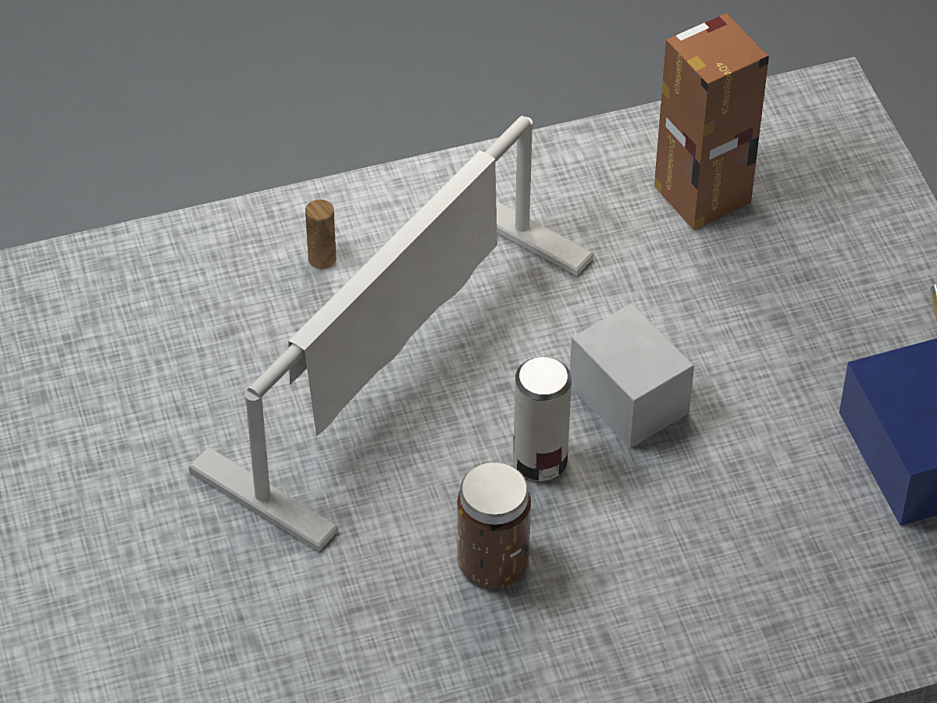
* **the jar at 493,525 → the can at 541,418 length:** 0.13 m
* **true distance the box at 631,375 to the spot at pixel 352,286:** 0.29 m
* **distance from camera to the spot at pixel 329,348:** 2.58 m
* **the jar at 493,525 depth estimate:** 2.51 m
